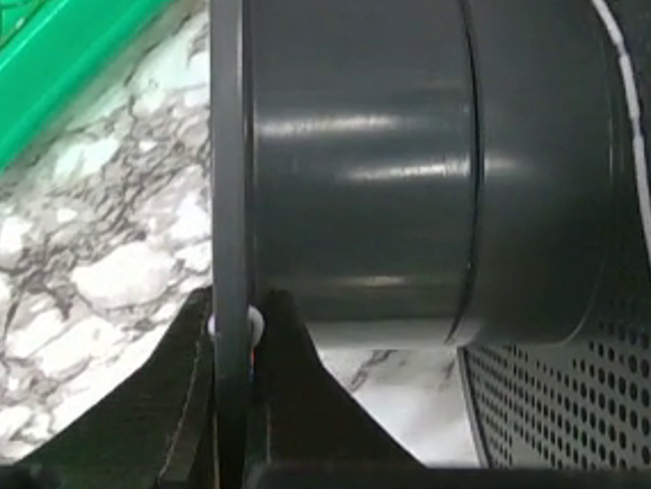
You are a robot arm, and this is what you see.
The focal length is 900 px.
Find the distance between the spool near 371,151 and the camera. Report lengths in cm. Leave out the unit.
15.5
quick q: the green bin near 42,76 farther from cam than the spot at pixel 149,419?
Yep.
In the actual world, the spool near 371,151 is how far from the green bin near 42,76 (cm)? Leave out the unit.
18.2
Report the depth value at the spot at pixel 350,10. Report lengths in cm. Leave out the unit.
16.0
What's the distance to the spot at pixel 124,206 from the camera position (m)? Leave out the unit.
0.335
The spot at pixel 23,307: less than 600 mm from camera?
Yep.
